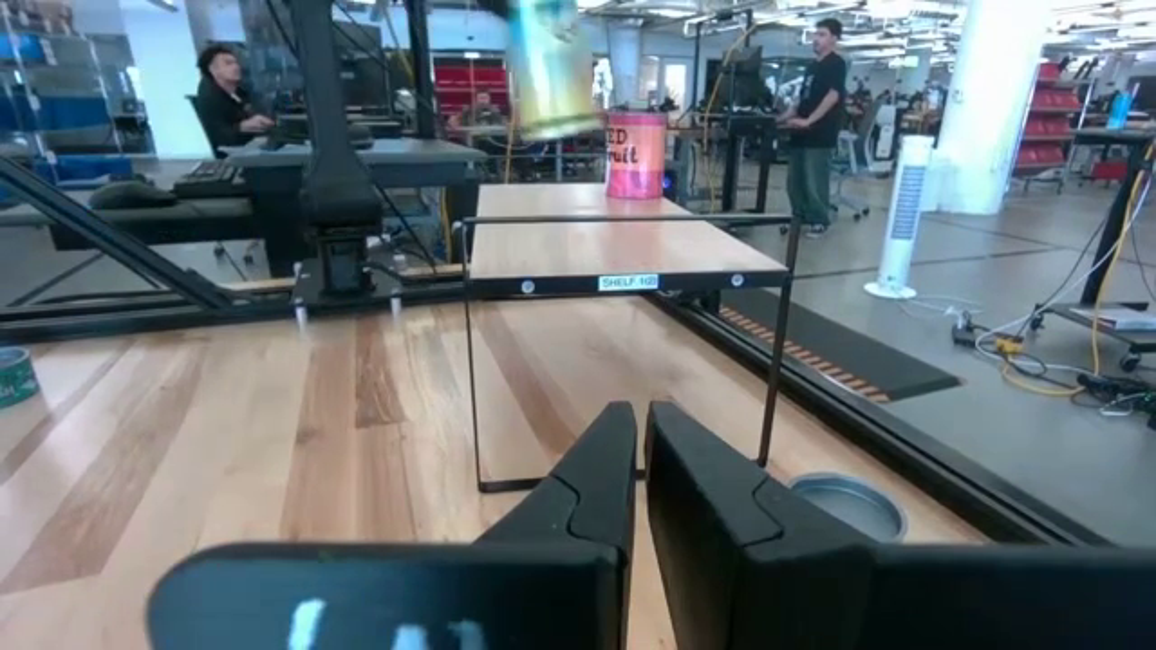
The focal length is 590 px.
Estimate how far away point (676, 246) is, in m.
0.417
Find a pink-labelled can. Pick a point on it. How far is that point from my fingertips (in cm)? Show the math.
Where the fingertips would meet: pixel (644, 430), depth ≈ 10.9 cm
Pink-labelled can: pixel (636, 129), depth ≈ 55.3 cm
Ahead = object depth − fingertip depth = 55.3 − 10.9 = 44.4 cm
Right of the fingertips ≈ 3.6 cm
Down from the fingertips ≈ -20.7 cm
Total distance = √(ahead² + right² + down²) = √(44.4² + 3.6² + (-20.7)²) = 49.1 cm
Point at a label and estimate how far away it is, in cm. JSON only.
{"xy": [611, 282], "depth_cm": 34.9}
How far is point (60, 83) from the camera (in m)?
3.267
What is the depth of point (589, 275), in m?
0.349
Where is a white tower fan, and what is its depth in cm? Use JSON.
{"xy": [889, 287], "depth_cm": 321.9}
